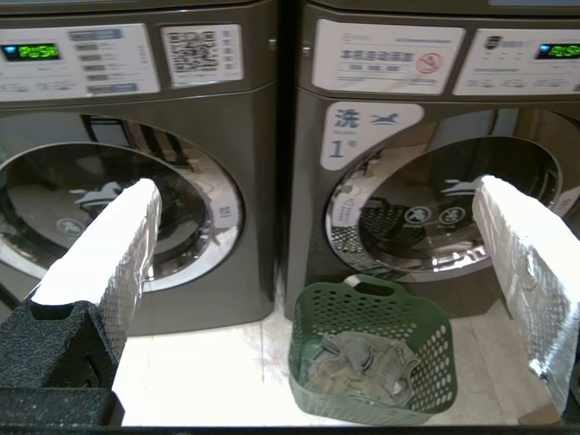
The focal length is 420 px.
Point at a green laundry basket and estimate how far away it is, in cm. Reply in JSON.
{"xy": [398, 315], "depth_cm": 111.5}
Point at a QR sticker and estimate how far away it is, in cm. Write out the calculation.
Pixel: (204, 53)
Edge pixels: (167, 56), (241, 52)
Apparent size = sqrt((241 - 167)**2 + (56 - 52)**2) = 74 px
Physical size ~ 10.2 cm
Depth = focal length * physical size / apparent size = 420 * 10.2 / 74 = 57.9 cm
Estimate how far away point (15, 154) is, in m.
0.68
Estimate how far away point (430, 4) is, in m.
0.52
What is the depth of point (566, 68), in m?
0.60
